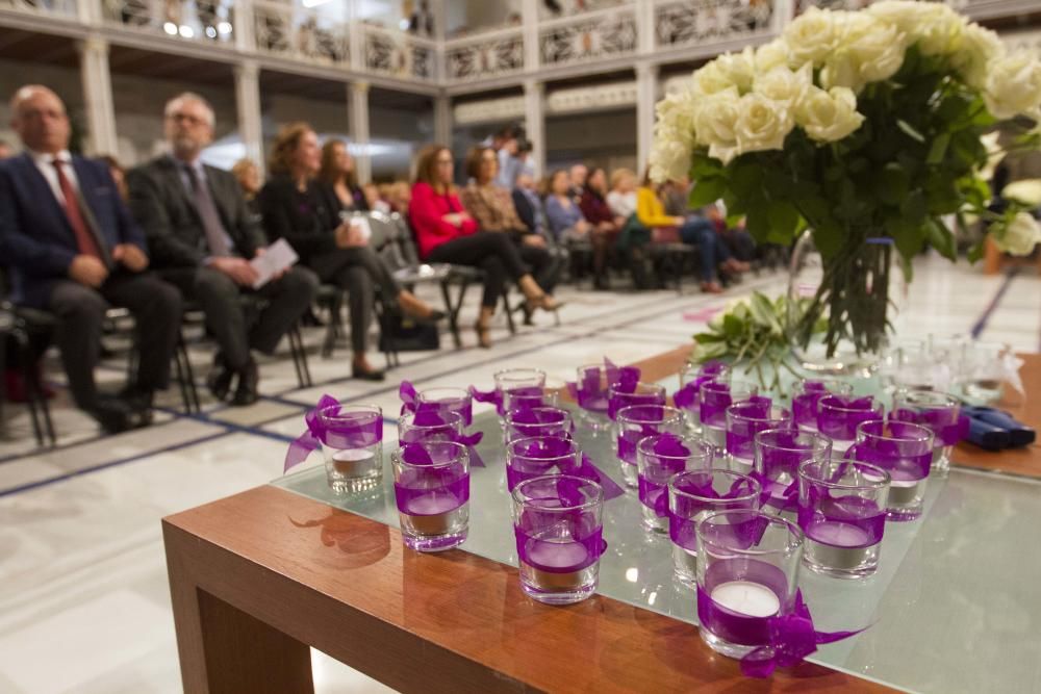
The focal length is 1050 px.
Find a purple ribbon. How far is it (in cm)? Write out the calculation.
Location: (330, 434)
Edge pixels: (289, 443), (382, 421)
Span in the image = sqrt((382 - 289)^2 + (443 - 421)^2) = 96 px
True span ≈ 6.8 cm
Distance from the camera = focal length * true span / span in the image = 1050 * 6.8 / 96 = 74.4 cm
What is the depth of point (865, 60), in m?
0.812
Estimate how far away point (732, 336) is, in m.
1.112
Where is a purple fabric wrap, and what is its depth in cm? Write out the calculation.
Location: (762, 631)
Edge pixels: (706, 581), (810, 653)
Span in the image = sqrt((810 - 706)^2 + (653 - 581)^2) = 126 px
True span ≈ 6.1 cm
Distance from the camera = focal length * true span / span in the image = 1050 * 6.1 / 126 = 50.8 cm
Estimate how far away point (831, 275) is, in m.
0.980
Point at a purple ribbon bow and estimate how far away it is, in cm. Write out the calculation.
Location: (789, 642)
Edge pixels: (741, 671), (863, 630)
Span in the image = sqrt((863 - 741)^2 + (671 - 630)^2) = 129 px
True span ≈ 6.1 cm
Distance from the camera = focal length * true span / span in the image = 1050 * 6.1 / 129 = 49.7 cm
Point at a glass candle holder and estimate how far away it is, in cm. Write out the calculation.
Location: (745, 579)
Edge pixels: (732, 657), (756, 511)
Span in the image = sqrt((756 - 732)^2 + (657 - 511)^2) = 148 px
True span ≈ 7.3 cm
Distance from the camera = focal length * true span / span in the image = 1050 * 7.3 / 148 = 51.8 cm
